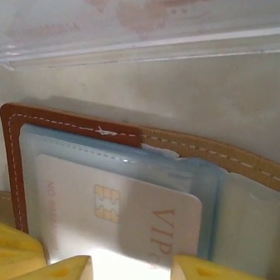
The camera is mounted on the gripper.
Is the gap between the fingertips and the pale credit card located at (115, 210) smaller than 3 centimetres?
yes
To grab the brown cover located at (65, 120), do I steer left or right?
left
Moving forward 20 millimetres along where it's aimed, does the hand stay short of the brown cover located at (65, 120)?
yes
